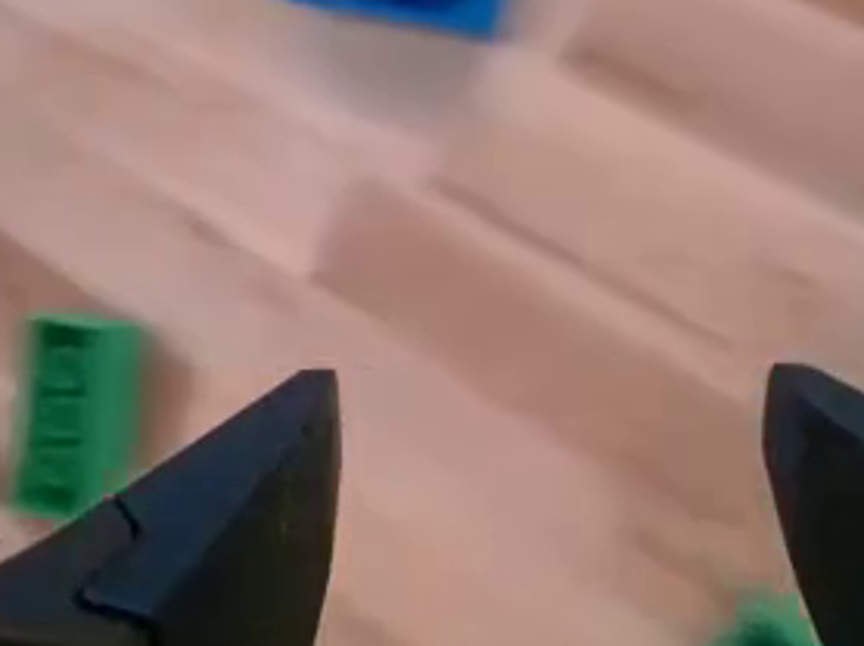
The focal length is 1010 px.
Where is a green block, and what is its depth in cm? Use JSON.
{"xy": [88, 352], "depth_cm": 32.0}
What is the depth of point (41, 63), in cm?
35.5
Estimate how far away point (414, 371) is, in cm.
29.8
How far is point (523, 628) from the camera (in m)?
0.28
